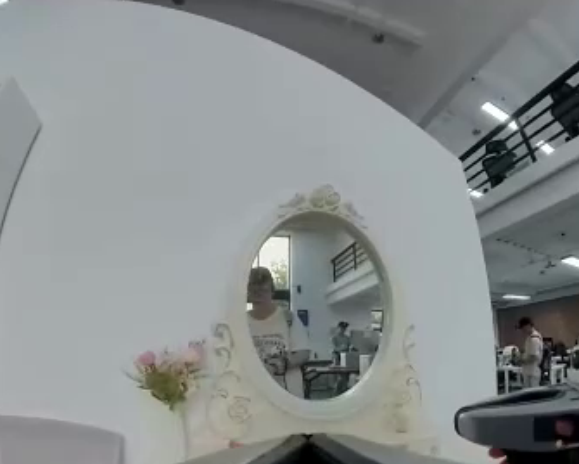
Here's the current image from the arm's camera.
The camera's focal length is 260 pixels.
The camera is separated from the surface at x=234, y=433 by 53 cm.
The estimated depth of the surface at x=149, y=113 from the camera is 91 cm.
The surface at x=472, y=89 is at a depth of 400 cm.
Of the surface at x=234, y=423 and the surface at x=286, y=350, the more distant from the viewpoint is the surface at x=286, y=350.
